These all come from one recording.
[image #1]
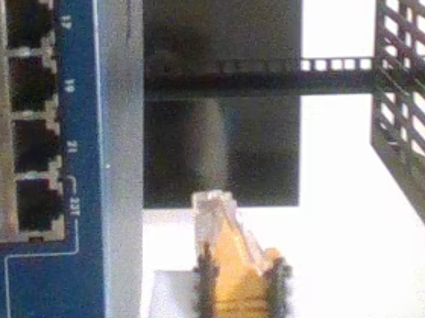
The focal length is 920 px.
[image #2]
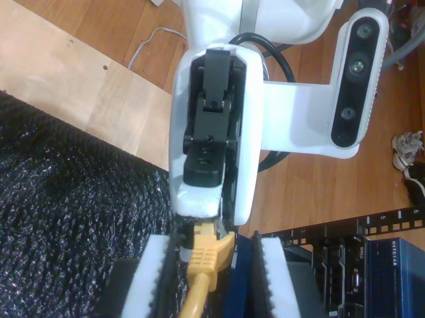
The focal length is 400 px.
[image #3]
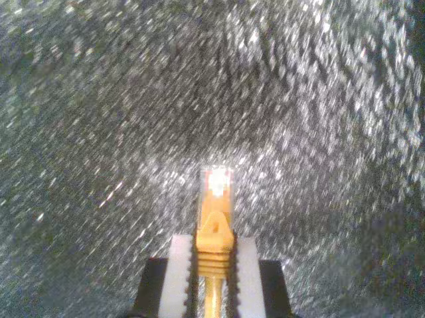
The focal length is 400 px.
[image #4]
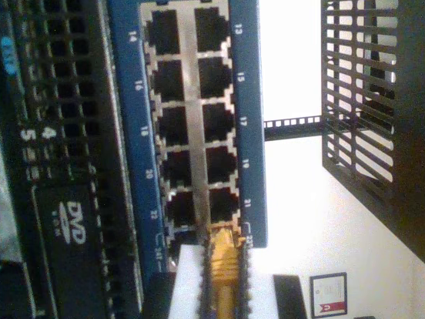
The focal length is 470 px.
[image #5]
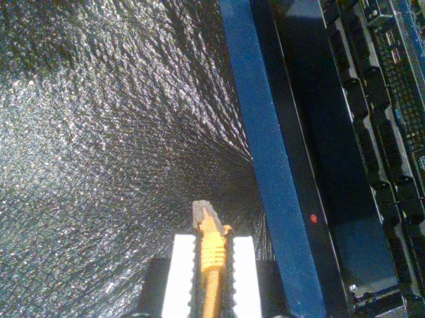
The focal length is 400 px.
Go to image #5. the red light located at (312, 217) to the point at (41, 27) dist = 0.4 metres.
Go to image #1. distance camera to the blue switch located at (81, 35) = 0.2 metres.
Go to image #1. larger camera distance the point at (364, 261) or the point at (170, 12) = The point at (364, 261).
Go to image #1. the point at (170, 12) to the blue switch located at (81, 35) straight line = 1.8 metres.
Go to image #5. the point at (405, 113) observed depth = 0.4 metres.
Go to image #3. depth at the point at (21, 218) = 0.3 metres.
